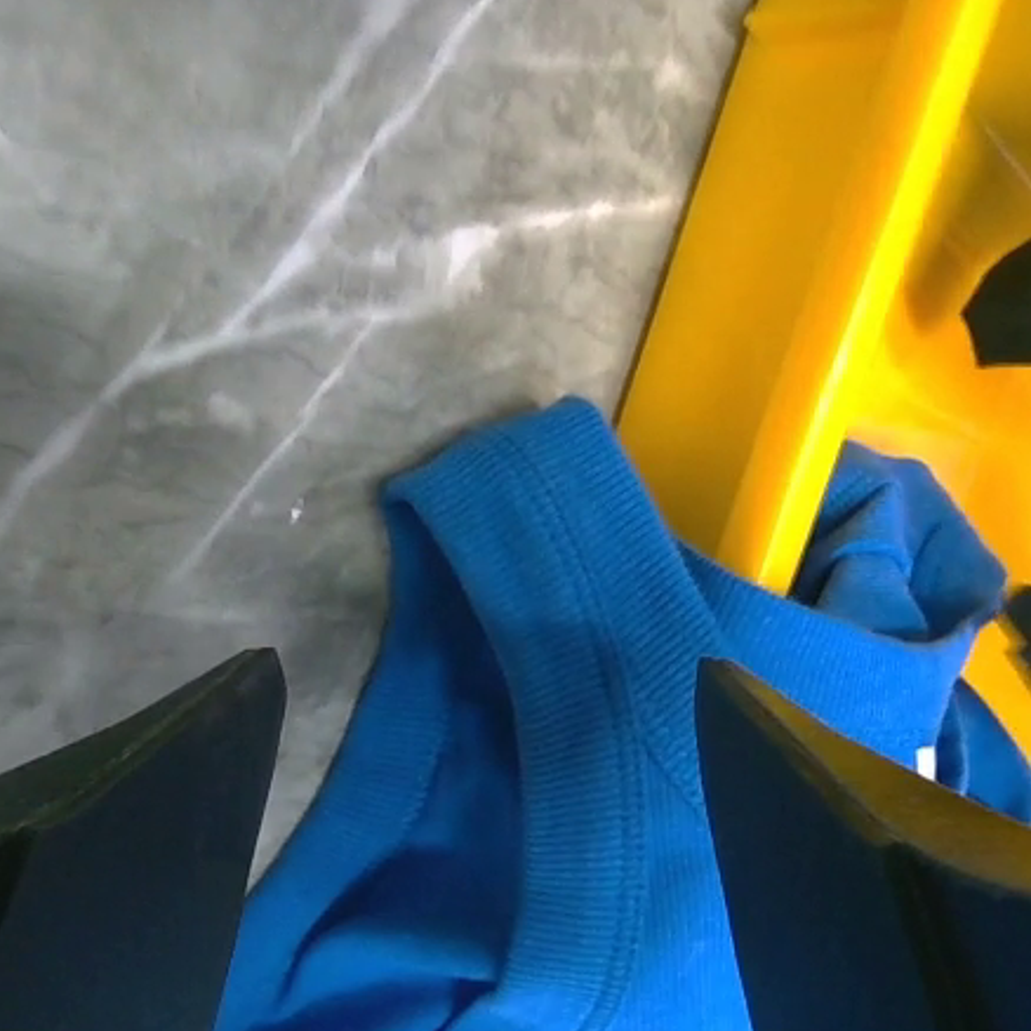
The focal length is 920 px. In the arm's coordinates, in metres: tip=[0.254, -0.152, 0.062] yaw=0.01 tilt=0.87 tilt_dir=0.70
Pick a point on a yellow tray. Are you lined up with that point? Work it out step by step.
Yellow tray: pixel (907, 132)
Where the gripper would land, going straight down: (327, 582)
Offset right in the image ≈ 0.084 m
Offset up in the image ≈ 0.084 m
Image right, in the arm's axes = (cos(yaw), sin(yaw)) = (cos(0.01), sin(0.01)) = (1.000, 0.010)
Image up, in the arm's axes = (-sin(yaw), cos(yaw)) = (-0.010, 1.000)
Move = offset right · image right + offset up · image up = 0.084 · (1.000, 0.010) + 0.084 · (-0.010, 1.000) = (0.083, 0.085) m
Target = tip + move = (0.254, -0.152) + (0.083, 0.085) = (0.337, -0.067) m
Distance to move = √(0.083² + 0.085²) = 0.119 m
Lined up (within 0.02 m)? 0.119 ≥ 0.02, so no
